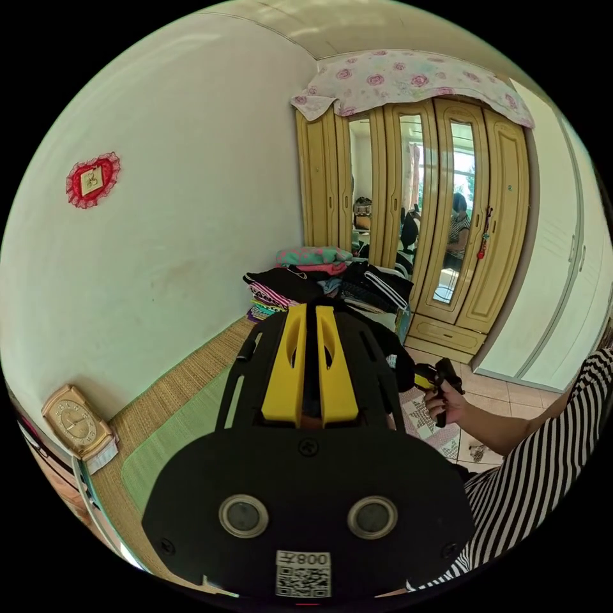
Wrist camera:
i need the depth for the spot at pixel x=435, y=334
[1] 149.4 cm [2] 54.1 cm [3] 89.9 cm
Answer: 1
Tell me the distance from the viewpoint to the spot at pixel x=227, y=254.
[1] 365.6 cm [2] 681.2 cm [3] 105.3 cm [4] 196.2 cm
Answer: 3
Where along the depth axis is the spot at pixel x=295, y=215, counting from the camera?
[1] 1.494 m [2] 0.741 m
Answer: 1
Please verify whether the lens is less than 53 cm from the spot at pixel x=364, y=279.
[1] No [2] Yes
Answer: 1
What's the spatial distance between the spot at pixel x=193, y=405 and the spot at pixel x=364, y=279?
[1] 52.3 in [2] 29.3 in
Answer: 1
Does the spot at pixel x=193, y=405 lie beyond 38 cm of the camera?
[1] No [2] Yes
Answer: 2
